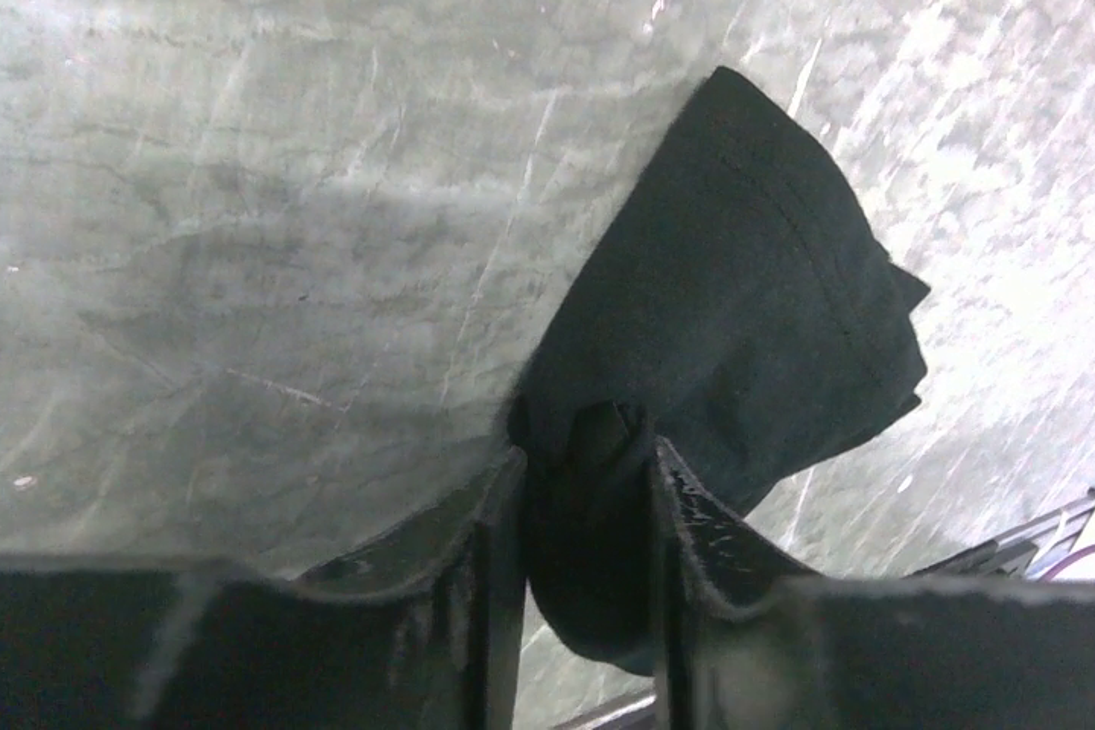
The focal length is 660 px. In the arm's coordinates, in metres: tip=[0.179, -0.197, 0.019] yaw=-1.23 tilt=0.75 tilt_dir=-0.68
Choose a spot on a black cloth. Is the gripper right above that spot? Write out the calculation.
Black cloth: at (733, 345)
Where the gripper would land: (590, 446)
Offset right in the image ≈ 0.048 m
Offset up in the image ≈ 0.009 m
Image right, in the arm's axes = (cos(yaw), sin(yaw)) = (cos(-1.23), sin(-1.23)) = (0.334, -0.942)
Image up, in the arm's axes = (-sin(yaw), cos(yaw)) = (0.942, 0.334)
Move = offset right × image right + offset up × image up = 0.048 × (0.334, -0.942) + 0.009 × (0.942, 0.334) = (0.025, -0.042) m
Goal = tip + move = (0.179, -0.197) + (0.025, -0.042) = (0.204, -0.239) m
Length of the move = √(0.025² + (-0.042)²) = 0.049 m
Lined up (within 0.02 m)? 0.049 ≥ 0.02, so no
